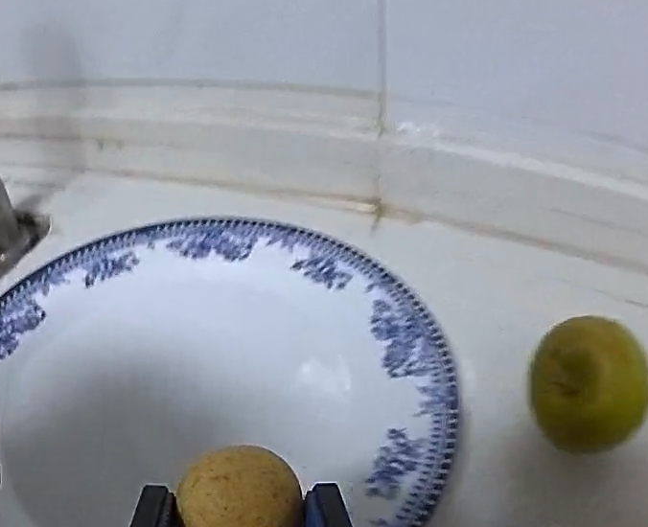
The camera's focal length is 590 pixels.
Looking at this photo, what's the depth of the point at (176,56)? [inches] 12.8
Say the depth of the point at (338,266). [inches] 10.6
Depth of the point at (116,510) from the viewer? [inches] 7.1
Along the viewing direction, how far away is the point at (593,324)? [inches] 7.6
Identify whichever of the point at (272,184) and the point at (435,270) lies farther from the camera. point at (272,184)
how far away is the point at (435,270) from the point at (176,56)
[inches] 7.5
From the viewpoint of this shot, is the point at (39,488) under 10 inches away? yep
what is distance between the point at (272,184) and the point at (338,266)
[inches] 3.7
